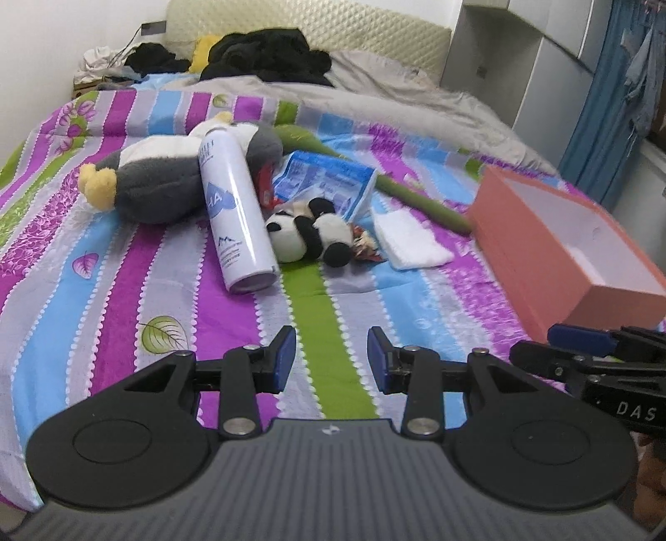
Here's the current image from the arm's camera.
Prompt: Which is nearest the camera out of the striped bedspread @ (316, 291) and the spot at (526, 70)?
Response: the striped bedspread @ (316, 291)

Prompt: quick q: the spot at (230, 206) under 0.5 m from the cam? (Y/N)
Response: Y

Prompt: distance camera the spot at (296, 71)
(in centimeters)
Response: 90.7 cm

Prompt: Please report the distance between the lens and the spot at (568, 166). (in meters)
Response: 1.936 m

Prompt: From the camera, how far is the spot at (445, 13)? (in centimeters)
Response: 155.4 cm

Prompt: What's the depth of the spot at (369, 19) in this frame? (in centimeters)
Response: 150.5 cm

